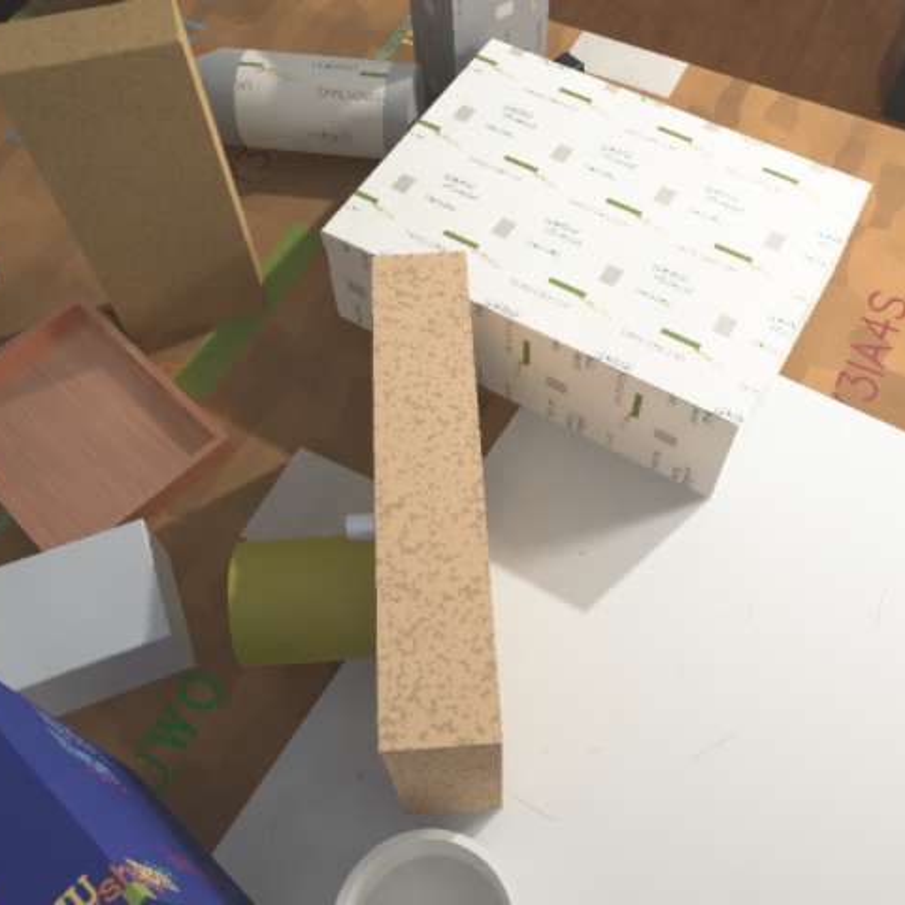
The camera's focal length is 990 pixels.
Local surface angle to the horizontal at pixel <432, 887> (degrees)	0 deg
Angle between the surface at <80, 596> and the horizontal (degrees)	0 deg
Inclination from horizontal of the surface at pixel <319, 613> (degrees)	35 deg
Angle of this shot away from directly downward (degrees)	30 deg
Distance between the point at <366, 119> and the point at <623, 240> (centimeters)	18.6 centimetres
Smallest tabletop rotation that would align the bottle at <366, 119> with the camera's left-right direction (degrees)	9 deg
